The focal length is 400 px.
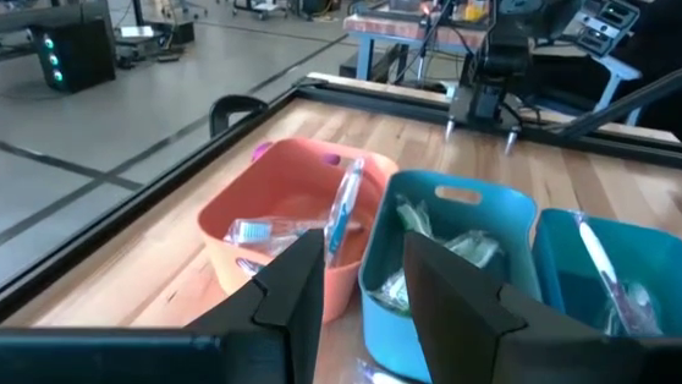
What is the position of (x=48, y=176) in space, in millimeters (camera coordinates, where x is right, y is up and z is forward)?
(-1679, 87, 2194)

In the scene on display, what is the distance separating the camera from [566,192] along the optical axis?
1.885ft

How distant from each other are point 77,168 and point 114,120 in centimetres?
73.9

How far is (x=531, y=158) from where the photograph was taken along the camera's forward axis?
66.2 cm

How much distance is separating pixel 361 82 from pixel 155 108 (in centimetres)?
275.8

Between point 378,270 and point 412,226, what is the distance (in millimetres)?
74

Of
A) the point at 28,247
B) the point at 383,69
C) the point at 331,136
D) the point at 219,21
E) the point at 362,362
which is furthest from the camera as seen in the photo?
the point at 219,21

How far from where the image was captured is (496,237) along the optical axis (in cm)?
42.7

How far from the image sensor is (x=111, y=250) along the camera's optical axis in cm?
40.2

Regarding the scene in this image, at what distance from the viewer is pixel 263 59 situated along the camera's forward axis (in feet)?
15.06

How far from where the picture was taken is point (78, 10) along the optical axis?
333.7cm

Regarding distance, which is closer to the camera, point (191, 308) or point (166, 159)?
point (191, 308)

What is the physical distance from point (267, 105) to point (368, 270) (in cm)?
48.0

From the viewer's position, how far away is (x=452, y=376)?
77 mm

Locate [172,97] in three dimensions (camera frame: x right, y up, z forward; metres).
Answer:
(-1.477, 0.832, 3.408)

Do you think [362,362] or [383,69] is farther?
[383,69]

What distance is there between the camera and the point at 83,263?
0.38 m

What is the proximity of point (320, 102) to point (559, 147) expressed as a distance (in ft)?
1.49

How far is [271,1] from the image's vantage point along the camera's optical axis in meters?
5.97

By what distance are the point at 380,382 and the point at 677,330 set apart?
10.59 inches

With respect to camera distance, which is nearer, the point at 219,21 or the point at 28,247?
the point at 28,247

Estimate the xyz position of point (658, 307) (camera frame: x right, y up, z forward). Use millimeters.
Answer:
(299, -109, 380)

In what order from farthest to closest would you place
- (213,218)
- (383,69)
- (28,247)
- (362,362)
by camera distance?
(383,69)
(28,247)
(213,218)
(362,362)
